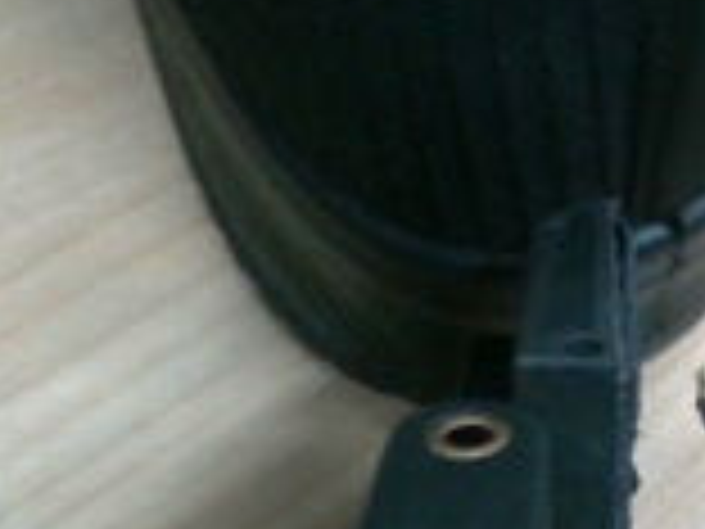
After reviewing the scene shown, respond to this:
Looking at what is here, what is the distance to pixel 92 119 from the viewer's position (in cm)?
17.6

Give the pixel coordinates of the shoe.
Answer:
(485, 6)

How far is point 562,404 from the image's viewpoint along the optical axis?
7.6 centimetres

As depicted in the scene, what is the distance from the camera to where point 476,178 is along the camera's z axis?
4.28 inches

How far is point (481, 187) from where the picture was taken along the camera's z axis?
107 millimetres

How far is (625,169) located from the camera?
9.6 centimetres

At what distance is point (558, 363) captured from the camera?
7.5 cm

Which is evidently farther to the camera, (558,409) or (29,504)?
(29,504)

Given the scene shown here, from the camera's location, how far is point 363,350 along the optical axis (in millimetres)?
136

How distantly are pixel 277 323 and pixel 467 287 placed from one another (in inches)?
2.37

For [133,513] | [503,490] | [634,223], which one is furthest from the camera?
[133,513]

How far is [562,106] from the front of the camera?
108mm

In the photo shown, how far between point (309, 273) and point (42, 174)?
0.211 ft

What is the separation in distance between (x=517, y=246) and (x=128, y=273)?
0.080 m

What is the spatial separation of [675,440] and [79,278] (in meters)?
0.094

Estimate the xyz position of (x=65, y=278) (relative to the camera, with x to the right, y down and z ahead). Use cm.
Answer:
(-4.2, 0.2, 16.2)

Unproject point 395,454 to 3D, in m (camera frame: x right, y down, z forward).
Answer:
(0.003, 0.014, 0.072)

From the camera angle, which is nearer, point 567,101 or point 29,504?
point 567,101
